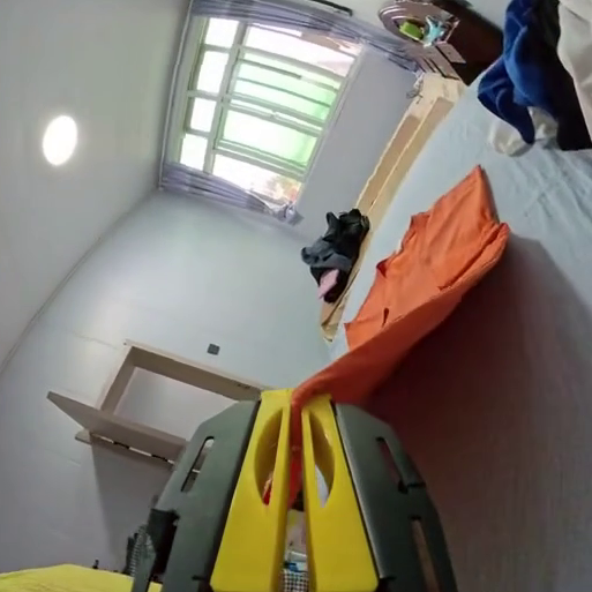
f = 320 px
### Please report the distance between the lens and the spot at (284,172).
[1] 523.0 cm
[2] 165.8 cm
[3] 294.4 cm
1

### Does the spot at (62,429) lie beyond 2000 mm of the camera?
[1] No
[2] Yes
2

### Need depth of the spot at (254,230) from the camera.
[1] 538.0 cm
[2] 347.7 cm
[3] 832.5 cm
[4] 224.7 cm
1

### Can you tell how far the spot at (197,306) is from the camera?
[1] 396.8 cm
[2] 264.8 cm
1

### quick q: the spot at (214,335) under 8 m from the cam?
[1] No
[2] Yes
2

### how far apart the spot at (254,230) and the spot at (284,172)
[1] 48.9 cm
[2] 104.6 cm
2

